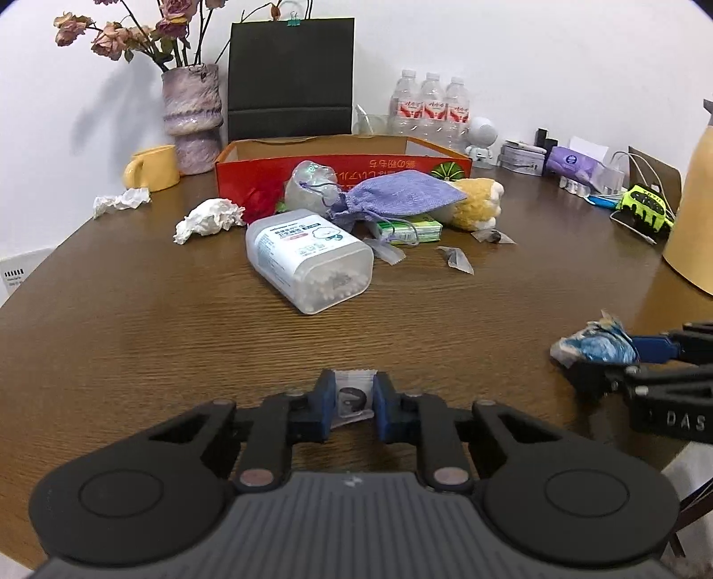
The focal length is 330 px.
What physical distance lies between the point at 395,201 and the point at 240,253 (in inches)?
6.32

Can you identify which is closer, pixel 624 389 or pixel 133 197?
pixel 624 389

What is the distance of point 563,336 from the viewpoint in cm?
21.7

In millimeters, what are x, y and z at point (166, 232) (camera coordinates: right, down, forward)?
(-230, -81, 356)

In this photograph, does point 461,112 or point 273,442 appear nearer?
point 273,442

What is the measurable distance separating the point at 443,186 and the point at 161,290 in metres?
0.30

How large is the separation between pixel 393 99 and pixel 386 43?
0.494 ft

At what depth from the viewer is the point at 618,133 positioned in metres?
0.81

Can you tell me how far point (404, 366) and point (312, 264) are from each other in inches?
3.30

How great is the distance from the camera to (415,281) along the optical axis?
0.895 ft

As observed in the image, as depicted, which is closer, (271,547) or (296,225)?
(271,547)

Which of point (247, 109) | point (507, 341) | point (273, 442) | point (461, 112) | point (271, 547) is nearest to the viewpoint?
point (271, 547)

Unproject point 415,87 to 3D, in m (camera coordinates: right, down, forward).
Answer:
(0.144, -0.498, 0.664)

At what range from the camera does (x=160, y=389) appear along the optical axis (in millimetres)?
167

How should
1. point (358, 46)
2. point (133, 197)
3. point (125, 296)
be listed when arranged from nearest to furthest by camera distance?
1. point (125, 296)
2. point (133, 197)
3. point (358, 46)

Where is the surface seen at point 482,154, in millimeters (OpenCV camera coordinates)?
(330, -373, 760)

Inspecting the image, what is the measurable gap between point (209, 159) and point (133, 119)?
27.6 centimetres

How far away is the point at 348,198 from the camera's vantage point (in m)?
0.30

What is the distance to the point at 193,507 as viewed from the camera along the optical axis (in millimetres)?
46

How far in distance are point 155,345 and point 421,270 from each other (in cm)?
22.3

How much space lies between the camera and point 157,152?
1.612 ft

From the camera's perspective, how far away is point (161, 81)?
56.6 cm

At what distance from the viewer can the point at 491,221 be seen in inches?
13.80
